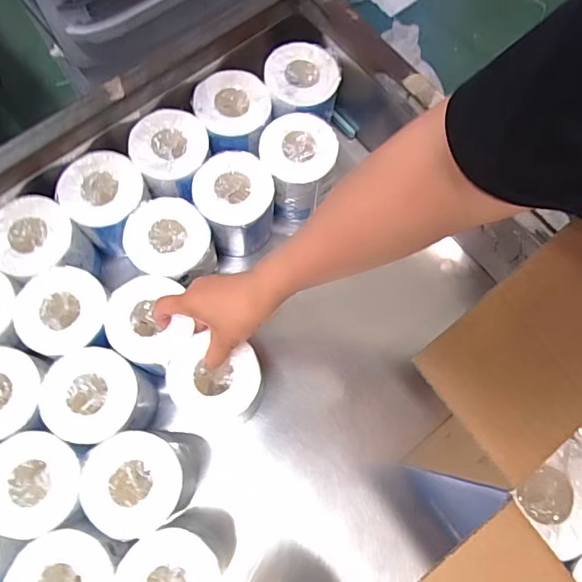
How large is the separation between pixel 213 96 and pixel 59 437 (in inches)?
17.27

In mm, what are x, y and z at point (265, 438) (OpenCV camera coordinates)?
(-31, 180, 605)

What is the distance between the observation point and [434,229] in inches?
13.64

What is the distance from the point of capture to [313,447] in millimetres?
610

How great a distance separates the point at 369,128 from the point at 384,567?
58.1 cm

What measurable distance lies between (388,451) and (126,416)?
0.315 metres

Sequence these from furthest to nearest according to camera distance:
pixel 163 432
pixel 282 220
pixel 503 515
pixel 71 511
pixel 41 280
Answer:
pixel 282 220 → pixel 163 432 → pixel 41 280 → pixel 71 511 → pixel 503 515

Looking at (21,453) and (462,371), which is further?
(21,453)

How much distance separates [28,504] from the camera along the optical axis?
18.87 inches

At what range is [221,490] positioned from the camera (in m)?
0.593

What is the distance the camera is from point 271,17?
632mm

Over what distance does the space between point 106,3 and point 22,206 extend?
0.501m

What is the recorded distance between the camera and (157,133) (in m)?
0.605

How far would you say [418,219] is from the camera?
1.117 ft

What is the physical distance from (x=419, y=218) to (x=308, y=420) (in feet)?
1.161

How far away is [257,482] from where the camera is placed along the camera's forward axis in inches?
23.36

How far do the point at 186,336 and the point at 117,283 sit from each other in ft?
0.647

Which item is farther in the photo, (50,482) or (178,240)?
(178,240)

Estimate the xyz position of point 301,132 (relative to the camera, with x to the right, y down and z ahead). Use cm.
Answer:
(1.3, -19.8, 61.7)

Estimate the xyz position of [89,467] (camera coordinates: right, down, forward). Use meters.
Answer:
(-0.200, 0.175, 0.490)

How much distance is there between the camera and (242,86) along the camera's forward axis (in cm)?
63.2

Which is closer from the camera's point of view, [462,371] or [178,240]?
[462,371]

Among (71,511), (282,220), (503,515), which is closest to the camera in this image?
(503,515)
